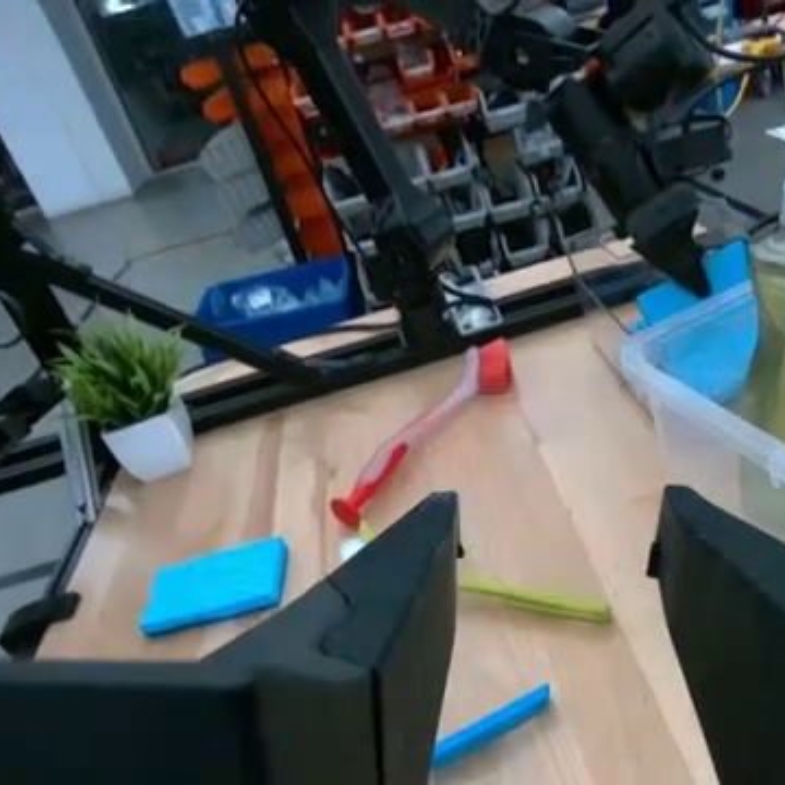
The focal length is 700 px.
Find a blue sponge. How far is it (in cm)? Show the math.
Pixel: (214, 587)
Opposite edges: (148, 603), (284, 569)
Apparent span = sqrt((284 - 148)^2 + (603 - 569)^2) = 140 px
Real span: about 10.5 cm
Depth = focal length * real span / apparent span = 700 * 10.5 / 140 = 52.5 cm
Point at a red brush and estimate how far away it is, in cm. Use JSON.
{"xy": [487, 380], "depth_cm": 68.5}
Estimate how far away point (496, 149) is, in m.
2.301
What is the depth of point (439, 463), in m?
0.621
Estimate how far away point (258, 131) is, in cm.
251.5
